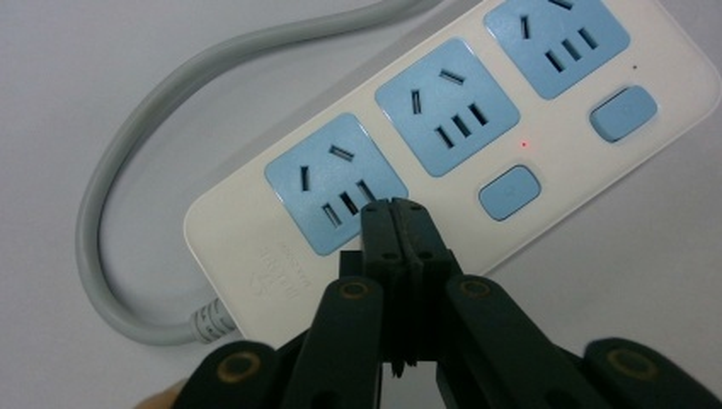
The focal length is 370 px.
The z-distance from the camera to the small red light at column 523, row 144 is 0.113m.
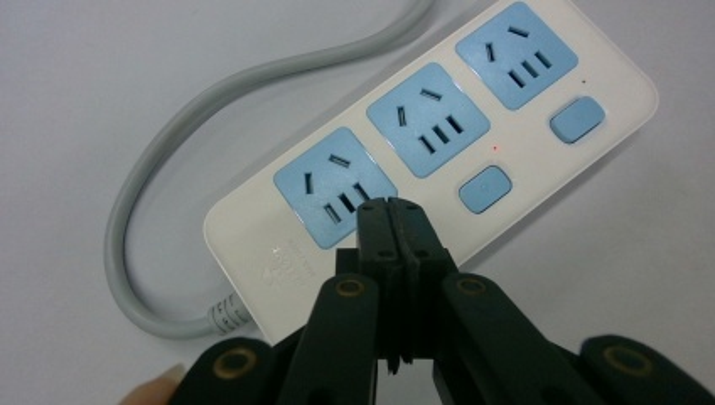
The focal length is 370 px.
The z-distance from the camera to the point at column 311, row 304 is 0.126m.
